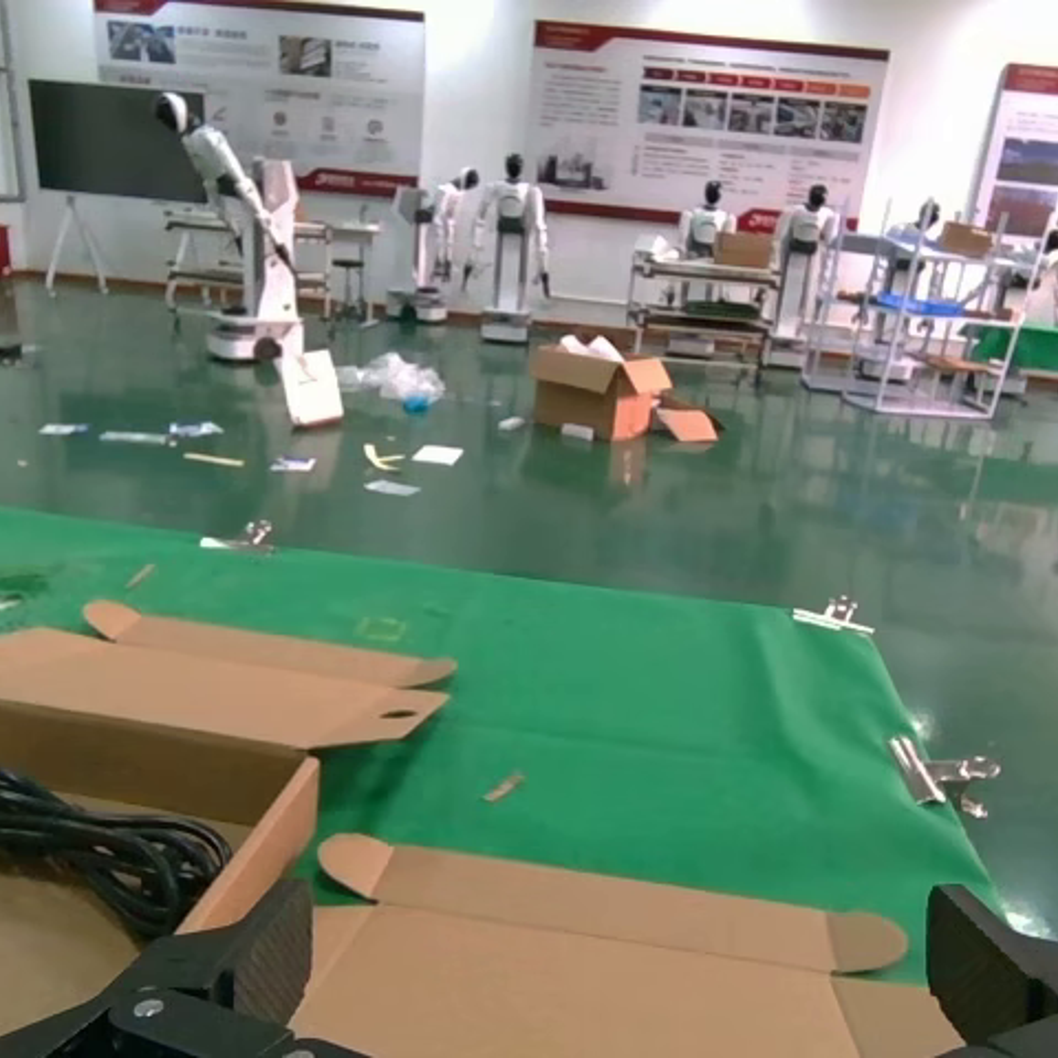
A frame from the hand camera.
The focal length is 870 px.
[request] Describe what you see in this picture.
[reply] A large room with a shiny floor has several white and black humanoid robots standing near a wall hung with information posters. Cardboard boxes, clear plastic and scraps are scattered on the floor. In the foreground, gripper jaws are near open cardboard packaging on a covered table.
[request] Length of the lid near (589,893) (longest side), in millimetres? Number only.
[reply] 284
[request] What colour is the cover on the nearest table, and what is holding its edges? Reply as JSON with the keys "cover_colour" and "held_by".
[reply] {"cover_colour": "green", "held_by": "metal clips"}
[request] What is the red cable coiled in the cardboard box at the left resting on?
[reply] The cable is black, not red; it's resting on the box's bottom.
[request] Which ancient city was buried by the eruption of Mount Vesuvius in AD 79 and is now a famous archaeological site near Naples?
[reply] Pompeii
